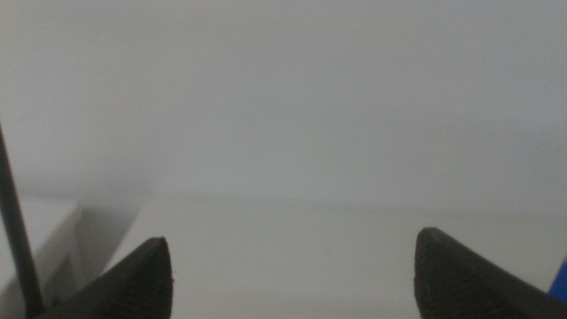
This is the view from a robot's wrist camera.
[request] Operator question: is the thin dark rod at (14, 226) on the right of the gripper?
[1] No
[2] Yes
[reply] 1
[request] if the hand moves 54 centimeters straight ahead, does it still fall short of the thin dark rod at (14, 226)
[1] Yes
[2] No
[reply] 2
